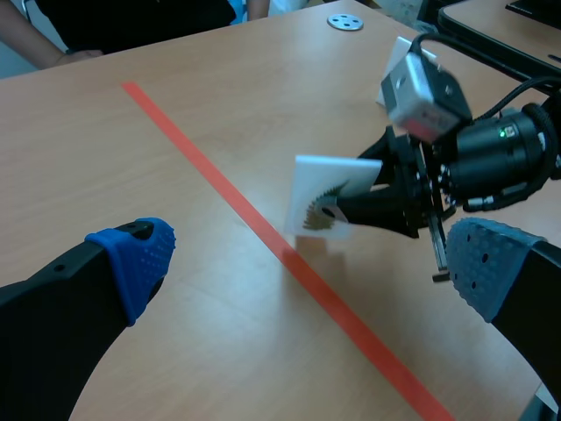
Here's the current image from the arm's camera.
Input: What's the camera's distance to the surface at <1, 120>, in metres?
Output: 0.426 metres.
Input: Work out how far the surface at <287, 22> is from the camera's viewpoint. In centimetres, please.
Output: 67.7 centimetres.
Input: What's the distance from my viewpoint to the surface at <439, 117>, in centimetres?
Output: 19.6 centimetres.
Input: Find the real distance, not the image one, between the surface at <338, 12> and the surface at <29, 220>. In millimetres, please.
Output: 698 millimetres.
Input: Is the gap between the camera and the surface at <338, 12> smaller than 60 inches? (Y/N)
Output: Y.
